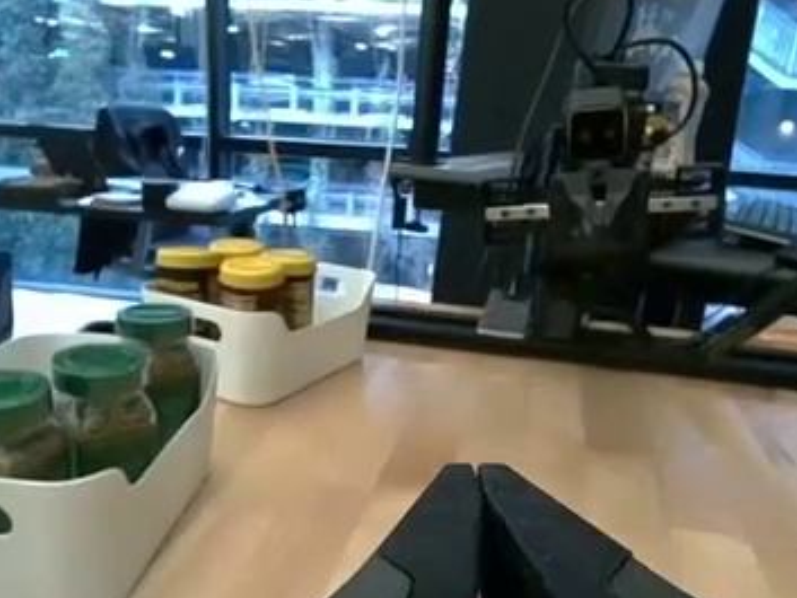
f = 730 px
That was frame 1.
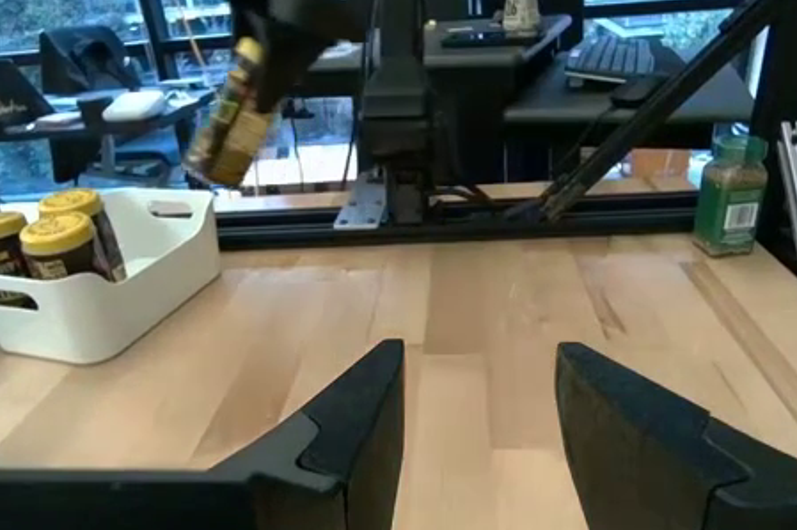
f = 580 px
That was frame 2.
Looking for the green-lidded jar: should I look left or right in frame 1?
Left
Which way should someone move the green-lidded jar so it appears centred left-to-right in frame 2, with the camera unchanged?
Left
